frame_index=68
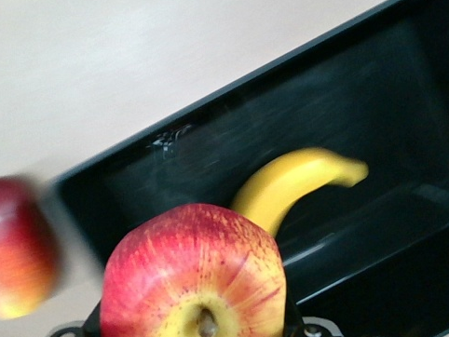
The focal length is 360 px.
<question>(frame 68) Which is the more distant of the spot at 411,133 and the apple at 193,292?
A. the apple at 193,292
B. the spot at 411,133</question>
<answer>B</answer>
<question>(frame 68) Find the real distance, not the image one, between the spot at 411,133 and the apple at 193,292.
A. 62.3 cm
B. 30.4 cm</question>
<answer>B</answer>
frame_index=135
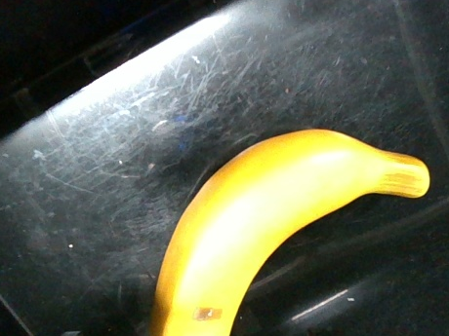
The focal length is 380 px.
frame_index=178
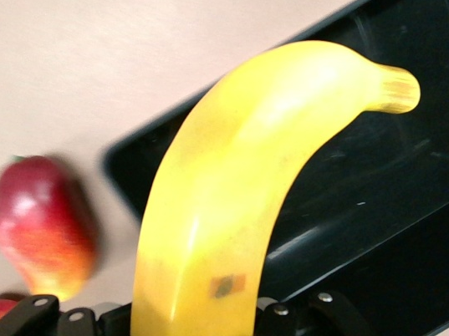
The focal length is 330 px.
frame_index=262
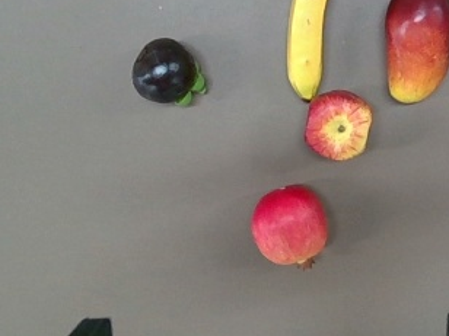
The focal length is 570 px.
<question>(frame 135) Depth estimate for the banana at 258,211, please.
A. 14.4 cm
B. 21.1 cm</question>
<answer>A</answer>
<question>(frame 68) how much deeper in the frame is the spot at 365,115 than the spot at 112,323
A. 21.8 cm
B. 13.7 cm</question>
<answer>A</answer>
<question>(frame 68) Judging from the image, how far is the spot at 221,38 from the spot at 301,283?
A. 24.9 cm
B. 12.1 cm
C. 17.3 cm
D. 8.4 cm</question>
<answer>A</answer>
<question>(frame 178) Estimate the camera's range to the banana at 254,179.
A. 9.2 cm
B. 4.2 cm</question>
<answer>A</answer>
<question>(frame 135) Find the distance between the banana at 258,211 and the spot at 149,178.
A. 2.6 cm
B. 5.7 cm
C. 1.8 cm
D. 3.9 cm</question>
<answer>B</answer>
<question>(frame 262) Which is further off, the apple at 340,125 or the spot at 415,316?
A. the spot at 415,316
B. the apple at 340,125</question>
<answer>A</answer>
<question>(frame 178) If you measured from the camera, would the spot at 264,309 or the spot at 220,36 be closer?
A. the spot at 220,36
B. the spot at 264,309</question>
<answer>B</answer>
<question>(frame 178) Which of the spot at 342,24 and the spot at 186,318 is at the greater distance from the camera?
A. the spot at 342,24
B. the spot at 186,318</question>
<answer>A</answer>
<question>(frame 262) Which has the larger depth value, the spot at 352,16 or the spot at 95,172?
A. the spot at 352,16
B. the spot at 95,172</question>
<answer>B</answer>
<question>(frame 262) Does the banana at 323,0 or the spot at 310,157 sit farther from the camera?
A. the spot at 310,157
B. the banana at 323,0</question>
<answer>A</answer>
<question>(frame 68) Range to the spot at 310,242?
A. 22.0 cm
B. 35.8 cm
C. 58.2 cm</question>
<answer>B</answer>
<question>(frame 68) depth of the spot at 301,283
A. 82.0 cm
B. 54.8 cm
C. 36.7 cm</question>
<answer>C</answer>
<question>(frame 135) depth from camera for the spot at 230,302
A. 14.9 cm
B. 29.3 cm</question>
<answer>A</answer>
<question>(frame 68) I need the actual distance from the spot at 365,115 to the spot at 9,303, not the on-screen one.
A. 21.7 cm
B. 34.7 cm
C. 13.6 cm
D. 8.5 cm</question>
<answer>B</answer>
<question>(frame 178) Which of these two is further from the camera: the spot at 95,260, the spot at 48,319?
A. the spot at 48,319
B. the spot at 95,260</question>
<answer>B</answer>
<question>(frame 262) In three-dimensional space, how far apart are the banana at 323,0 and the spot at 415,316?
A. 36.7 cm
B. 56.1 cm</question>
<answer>A</answer>
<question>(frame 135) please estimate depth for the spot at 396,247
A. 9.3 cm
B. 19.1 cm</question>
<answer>B</answer>
